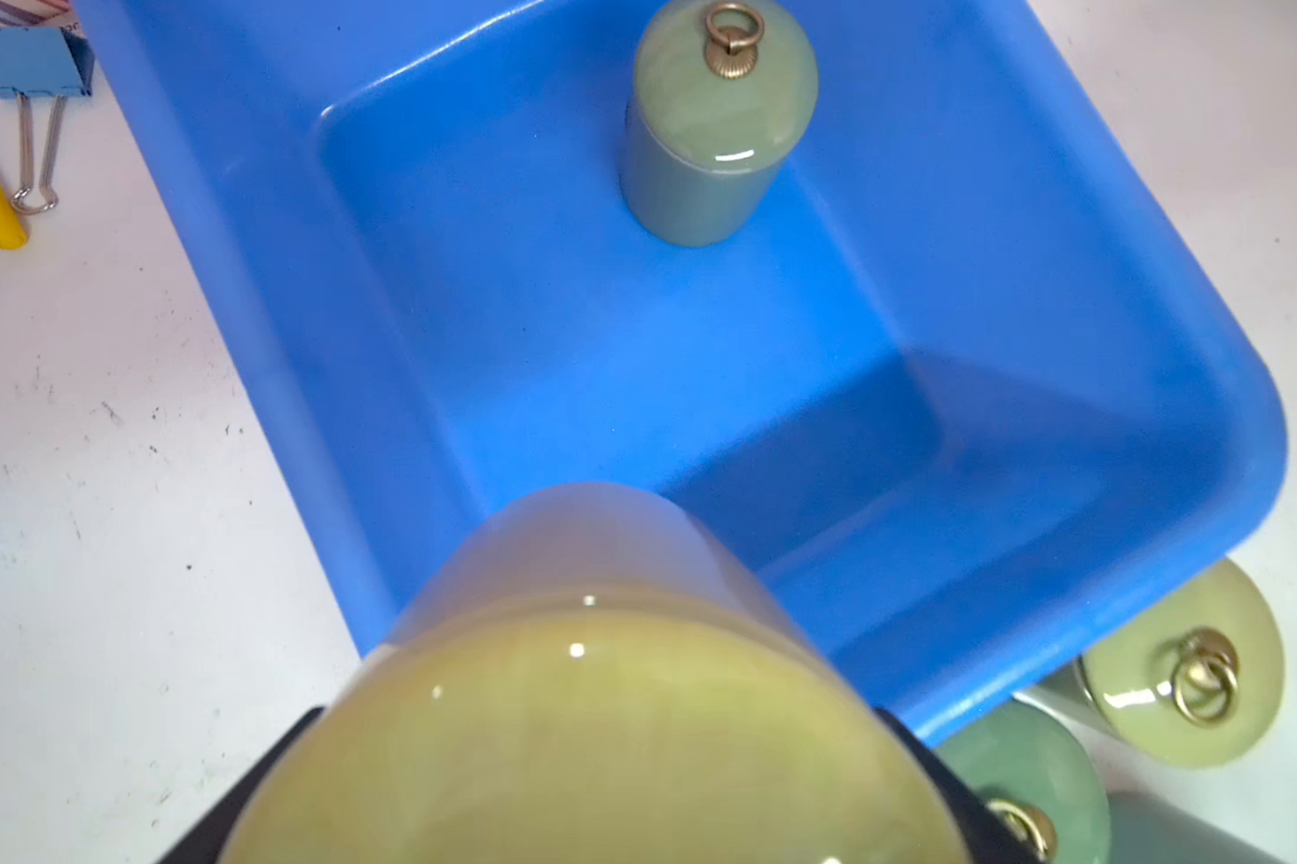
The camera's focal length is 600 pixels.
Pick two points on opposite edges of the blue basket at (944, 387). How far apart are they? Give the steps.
Real size ≈ 34.7 cm
Edges: (215, 311), (1227, 311)
Size in pixels = 1227 − 215 = 1012 px
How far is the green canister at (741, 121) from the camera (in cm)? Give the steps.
Real size ≈ 7.5 cm
Edges: (630, 103), (803, 131)
Size in pixels = √((803 − 630)² + (131 − 103)²) = 175 px
Depth = focal length × real size ÷ size in pixels = 600 × 7.5 ÷ 175 = 25.7 cm
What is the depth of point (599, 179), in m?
0.337
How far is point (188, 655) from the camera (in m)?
0.303
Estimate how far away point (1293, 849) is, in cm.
30.1
